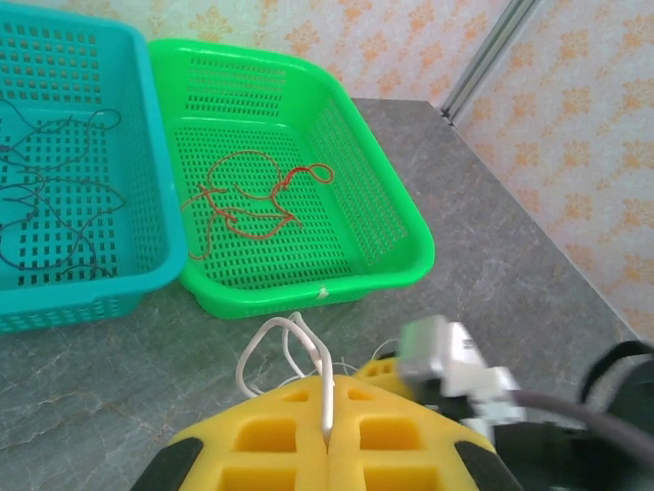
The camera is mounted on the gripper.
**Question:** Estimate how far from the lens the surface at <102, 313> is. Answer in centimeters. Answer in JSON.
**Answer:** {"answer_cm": 33}

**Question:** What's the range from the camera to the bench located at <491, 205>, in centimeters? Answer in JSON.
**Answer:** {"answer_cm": 69}

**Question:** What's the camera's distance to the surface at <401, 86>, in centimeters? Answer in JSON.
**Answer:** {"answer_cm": 79}

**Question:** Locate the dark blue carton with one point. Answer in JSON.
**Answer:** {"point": null}

